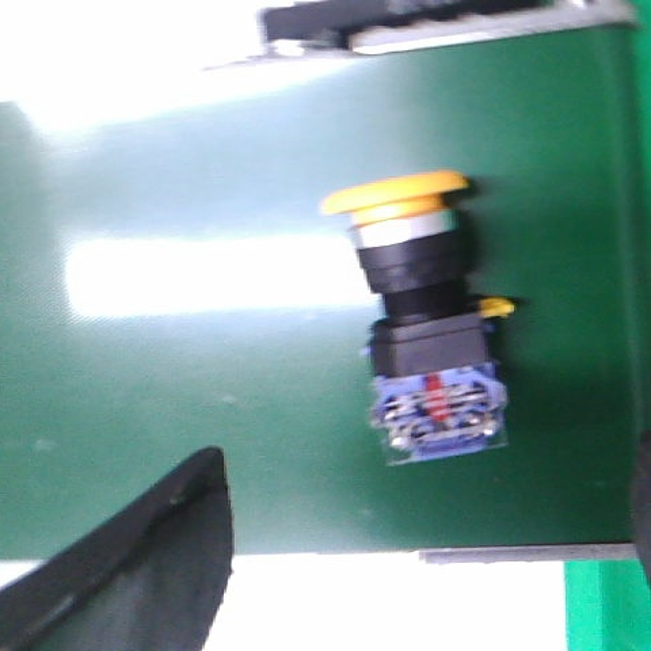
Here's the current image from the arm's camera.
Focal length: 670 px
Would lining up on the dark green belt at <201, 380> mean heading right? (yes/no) No.
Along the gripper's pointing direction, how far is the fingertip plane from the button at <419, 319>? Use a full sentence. The approach-axis offset between the TCP and the button at <419, 319> is 6.6 cm.
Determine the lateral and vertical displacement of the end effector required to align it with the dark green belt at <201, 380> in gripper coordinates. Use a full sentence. To center the dark green belt at <201, 380> on the tool axis, the gripper moves 7.3 cm to the left and 2.2 cm down.
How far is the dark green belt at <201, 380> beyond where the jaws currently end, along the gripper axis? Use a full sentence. The forward offset of the dark green belt at <201, 380> from the gripper's fingertips along the tool axis is 8.7 cm.
